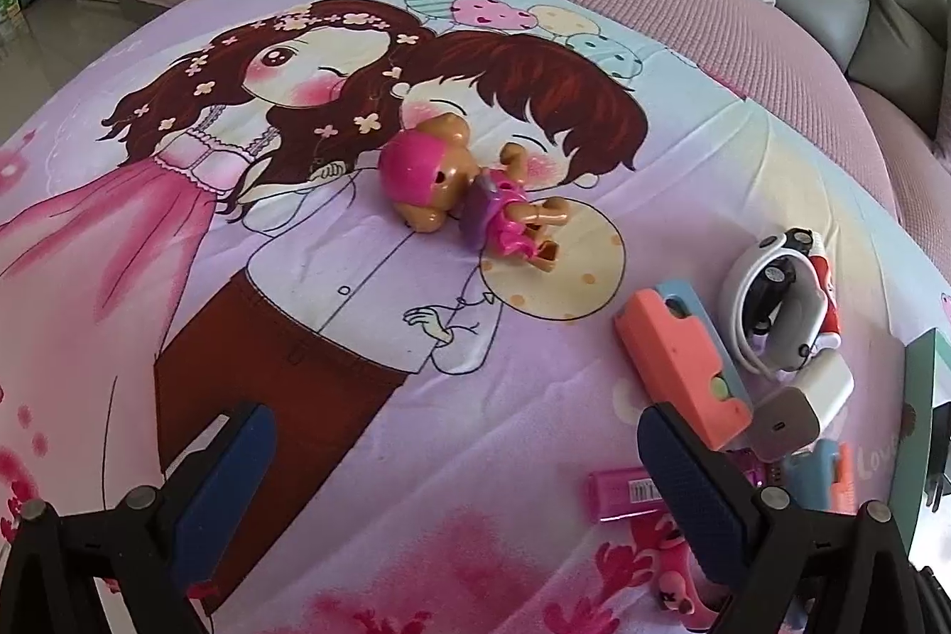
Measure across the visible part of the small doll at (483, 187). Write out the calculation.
Physical size ≈ 7.8 cm
Opposite edges: (381, 155), (569, 215)
Size in the image = √((569 - 381)² + (215 - 155)²) = 197 px
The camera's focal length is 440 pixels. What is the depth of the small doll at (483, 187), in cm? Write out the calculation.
Depth = focal length · physical size / size in the image = 440 · 7.8 / 197 = 17.4 cm
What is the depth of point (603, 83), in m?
0.244
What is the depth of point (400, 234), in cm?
18.2
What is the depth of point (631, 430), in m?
0.150
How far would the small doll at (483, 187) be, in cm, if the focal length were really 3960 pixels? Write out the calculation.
Depth = focal length · physical size / size in the image = 3960 · 7.8 / 197 = 156.8 cm
